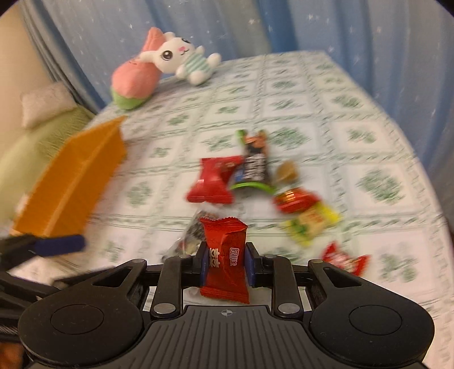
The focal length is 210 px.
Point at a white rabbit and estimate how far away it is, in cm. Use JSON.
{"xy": [177, 55], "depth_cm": 43.3}
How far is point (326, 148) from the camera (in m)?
0.237
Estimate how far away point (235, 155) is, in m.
0.274
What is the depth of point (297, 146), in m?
0.253
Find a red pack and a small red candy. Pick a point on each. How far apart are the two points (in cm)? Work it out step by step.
Red pack: at (226, 235), depth ≈ 13.3 cm
Small red candy: at (334, 257), depth ≈ 13.7 cm
Gap across the image ≈ 8.2 cm
Depth gap = 13.7 - 13.3 = 0.4 cm
Straight-line distance = √(gap across the image² + depth gap²) = √(8.2² + 0.4²) = 8.2 cm
